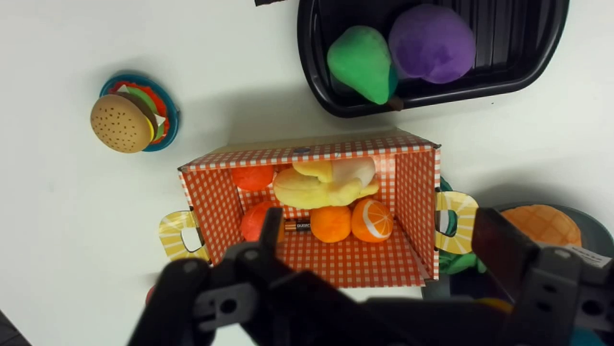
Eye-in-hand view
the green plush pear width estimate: 8 centimeters
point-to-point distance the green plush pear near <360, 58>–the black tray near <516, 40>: 18 centimeters
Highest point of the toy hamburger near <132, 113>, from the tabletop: 7 centimeters
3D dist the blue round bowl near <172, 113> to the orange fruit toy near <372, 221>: 28 centimeters
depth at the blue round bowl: 43 centimeters
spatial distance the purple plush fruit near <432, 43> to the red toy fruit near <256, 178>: 23 centimeters
